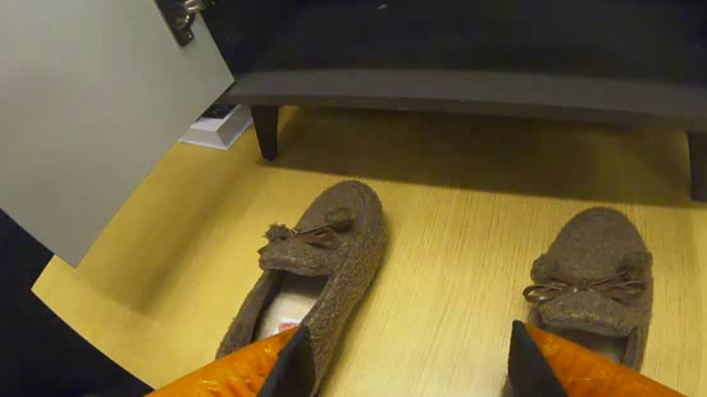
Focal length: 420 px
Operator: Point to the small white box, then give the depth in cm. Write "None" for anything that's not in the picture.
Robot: (217, 126), 51.7 cm
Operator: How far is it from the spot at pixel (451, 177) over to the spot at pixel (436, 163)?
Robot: 2.8 cm
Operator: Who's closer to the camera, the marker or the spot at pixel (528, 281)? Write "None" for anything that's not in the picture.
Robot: None
